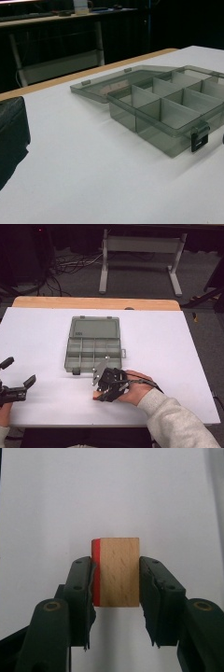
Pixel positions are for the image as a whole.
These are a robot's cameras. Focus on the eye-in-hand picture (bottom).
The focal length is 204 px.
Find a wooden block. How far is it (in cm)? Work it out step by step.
Location: (116, 572)
Edge pixels: (115, 538), (115, 607)
Size in the image = 607 − 538 = 69 px
Actual size ≈ 3.2 cm
Distance from the camera = focal length × actual size ÷ size in the image = 204 × 3.2 ÷ 69 = 9.5 cm
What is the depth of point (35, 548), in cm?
14.4
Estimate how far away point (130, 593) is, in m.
0.094
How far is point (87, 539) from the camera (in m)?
0.143
